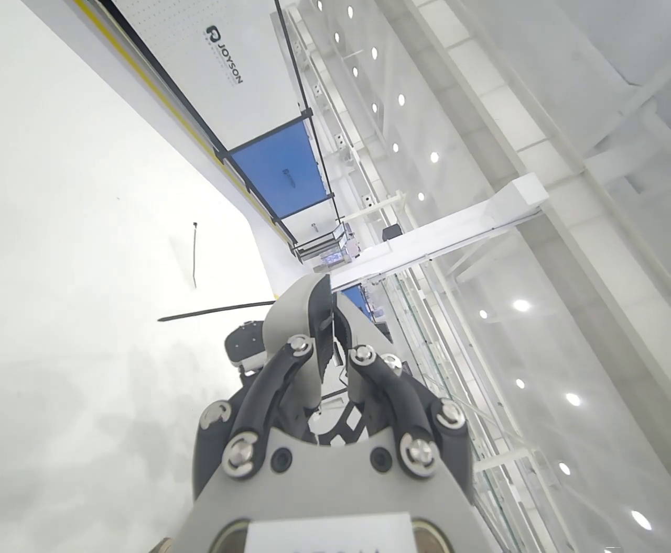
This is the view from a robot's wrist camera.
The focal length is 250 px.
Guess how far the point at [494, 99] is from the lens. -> That's 9.0 ft.
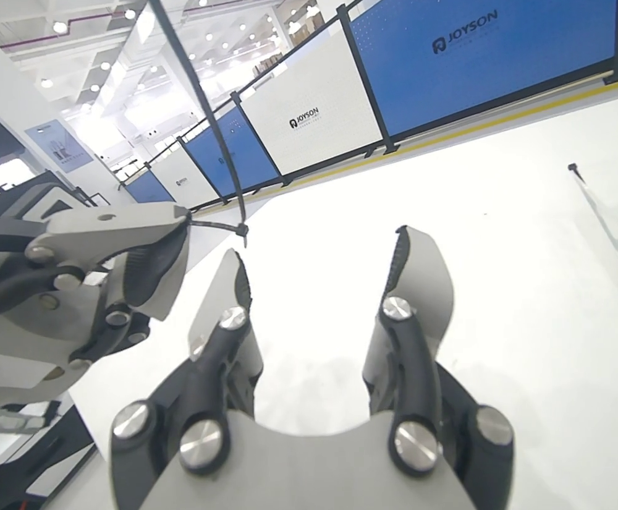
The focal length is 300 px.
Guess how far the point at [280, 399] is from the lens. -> That's 0.8 ft.
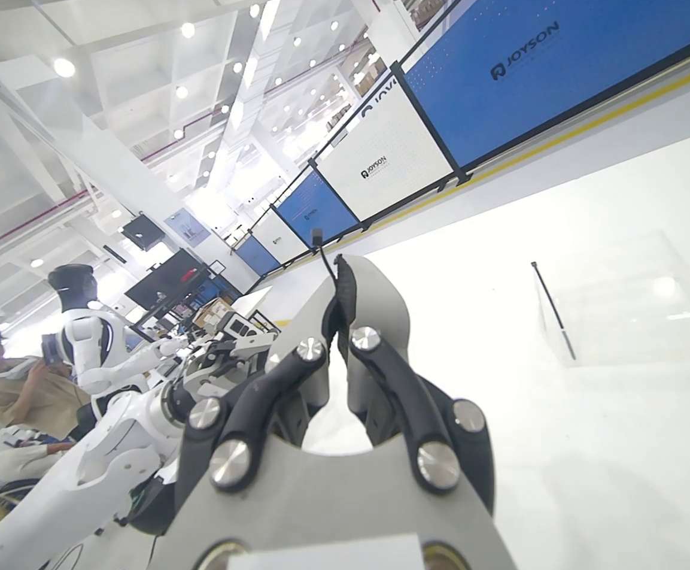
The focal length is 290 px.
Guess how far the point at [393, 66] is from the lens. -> That's 6.6 ft.
